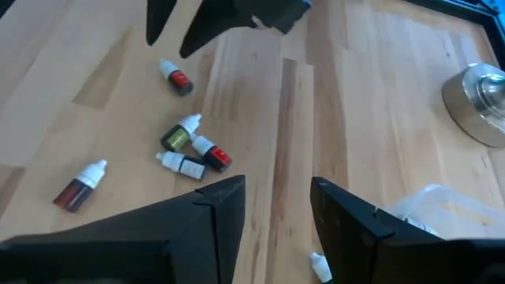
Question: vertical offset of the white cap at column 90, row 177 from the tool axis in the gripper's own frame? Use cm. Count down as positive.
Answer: 4.5

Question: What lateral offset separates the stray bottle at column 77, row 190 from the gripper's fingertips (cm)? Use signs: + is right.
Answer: -15.6

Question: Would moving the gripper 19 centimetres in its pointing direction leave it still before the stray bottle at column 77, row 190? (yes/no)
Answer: No.

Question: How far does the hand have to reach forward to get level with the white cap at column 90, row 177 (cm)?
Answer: 9.3

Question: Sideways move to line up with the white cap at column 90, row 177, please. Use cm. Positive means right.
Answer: -15.1

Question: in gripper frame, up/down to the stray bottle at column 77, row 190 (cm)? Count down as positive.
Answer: 5.2

